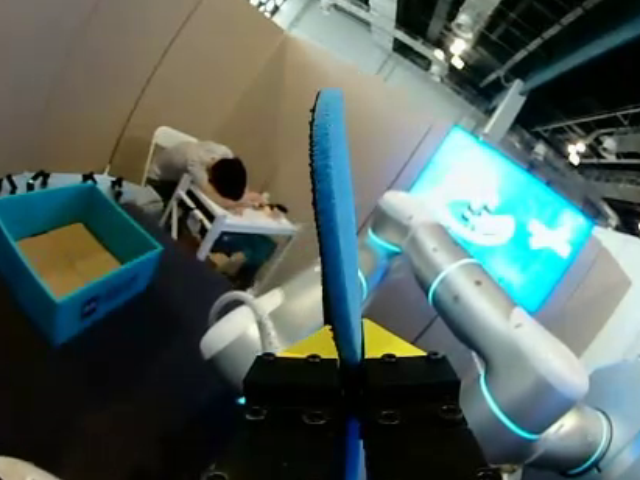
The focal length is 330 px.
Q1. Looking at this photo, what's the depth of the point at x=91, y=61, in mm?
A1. 1451

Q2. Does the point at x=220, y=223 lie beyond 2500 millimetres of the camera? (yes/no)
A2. No.

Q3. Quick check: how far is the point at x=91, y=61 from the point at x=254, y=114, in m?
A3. 1.40

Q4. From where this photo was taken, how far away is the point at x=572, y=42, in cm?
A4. 327

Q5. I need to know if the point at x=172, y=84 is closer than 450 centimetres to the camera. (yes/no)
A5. Yes.

